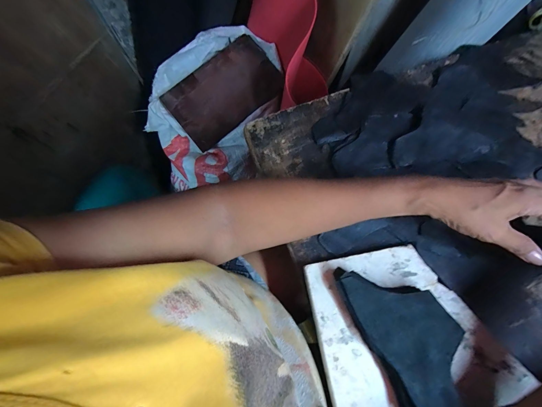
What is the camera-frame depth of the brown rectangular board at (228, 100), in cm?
69.2
